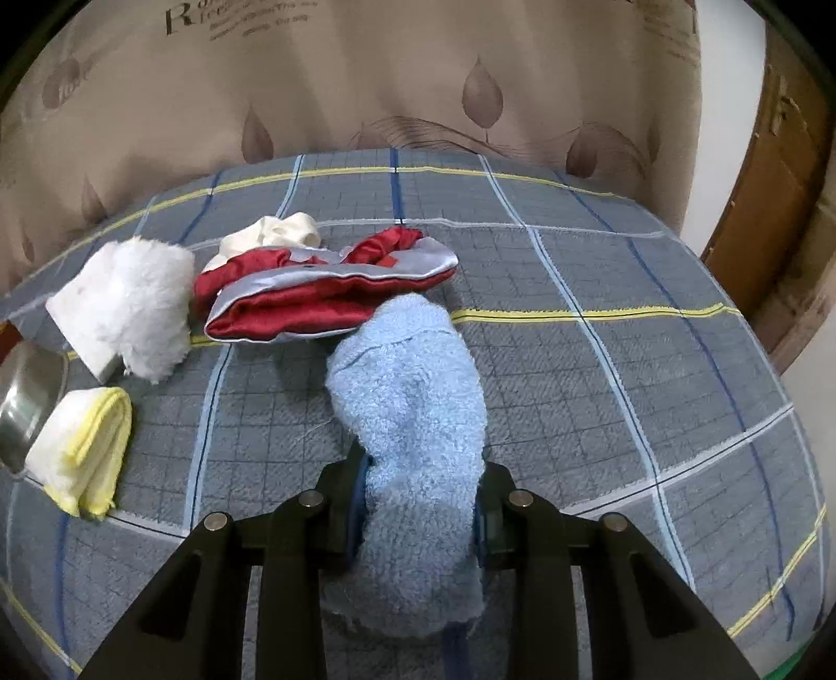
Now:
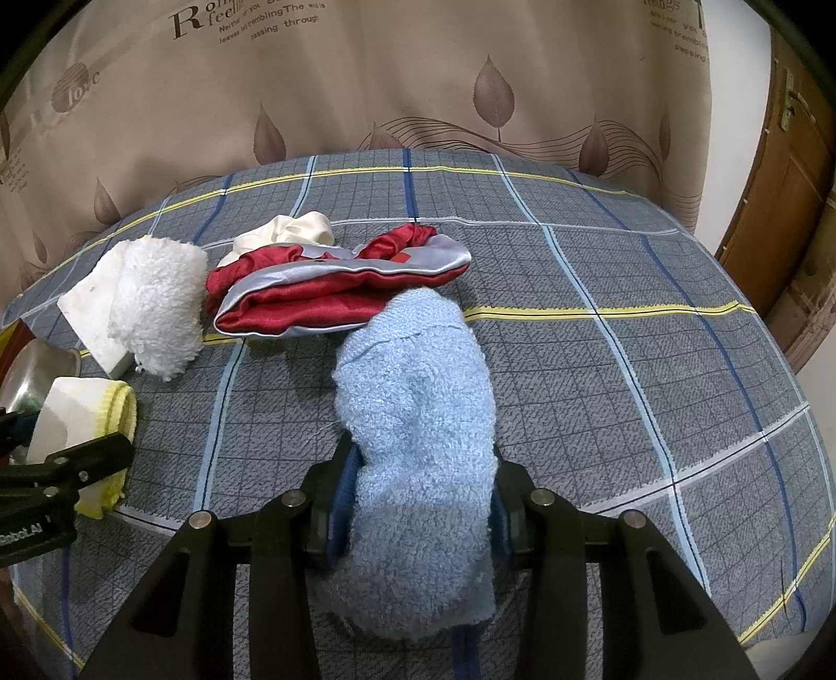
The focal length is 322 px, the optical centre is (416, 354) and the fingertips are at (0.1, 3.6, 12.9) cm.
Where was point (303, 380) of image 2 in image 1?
[291, 382]
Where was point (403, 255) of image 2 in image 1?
[390, 258]
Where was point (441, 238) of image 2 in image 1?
[428, 242]
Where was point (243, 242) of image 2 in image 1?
[230, 244]
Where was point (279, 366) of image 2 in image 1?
[266, 369]
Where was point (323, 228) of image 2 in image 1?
[309, 229]
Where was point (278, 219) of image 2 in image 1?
[265, 220]
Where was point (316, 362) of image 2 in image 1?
[303, 364]
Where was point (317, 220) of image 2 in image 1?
[303, 221]
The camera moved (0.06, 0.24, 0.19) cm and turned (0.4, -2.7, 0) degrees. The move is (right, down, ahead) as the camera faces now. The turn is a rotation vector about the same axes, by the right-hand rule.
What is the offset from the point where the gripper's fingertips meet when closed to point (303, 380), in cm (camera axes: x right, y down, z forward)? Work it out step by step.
Same point in image 1: (291, 382)
Lens distortion: small
With the camera's turn undone = (291, 382) rotated by (-0.4, 2.7, 0) degrees = (308, 384)
Shift in x = 308 - 303 = 5 px, too small to triangulate
Depth by eye ≈ 14.2 cm
Right of the camera ≈ -5.2 cm
Down from the camera ≈ 1.2 cm
Offset = (right, down, depth) - fingertips = (-5.2, 1.2, 14.2) - (0.1, 3.6, 12.9) = (-5.3, -2.4, 1.3) cm
Would closing now pinch that exact spot? no
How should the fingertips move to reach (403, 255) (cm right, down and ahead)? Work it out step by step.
Same point in image 1: (390, 258)
Lens distortion: small
With the camera's turn undone = (390, 258) rotated by (-0.4, 2.7, 0) degrees = (405, 261)
Shift in y = 261 - 255 = 6 px, too small to triangulate
Depth by eye ≈ 13.5 cm
Right of the camera ≈ -0.6 cm
Down from the camera ≈ -4.3 cm
Offset = (right, down, depth) - fingertips = (-0.6, -4.3, 13.5) - (0.1, 3.6, 12.9) = (-0.7, -7.9, 0.6) cm
Would closing now pinch that exact spot? no
